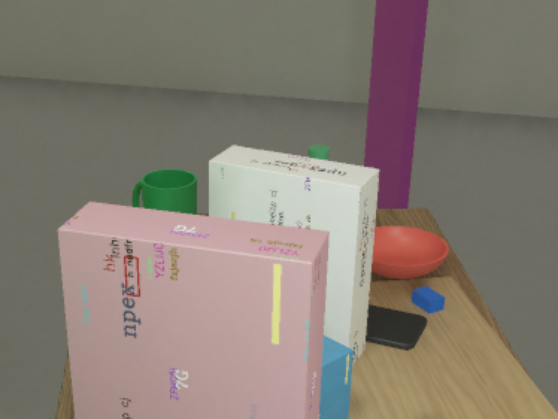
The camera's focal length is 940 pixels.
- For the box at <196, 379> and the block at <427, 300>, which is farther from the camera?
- the block
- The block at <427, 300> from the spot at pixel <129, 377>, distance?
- ~535 millimeters
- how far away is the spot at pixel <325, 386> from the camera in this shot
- ~890 millimeters
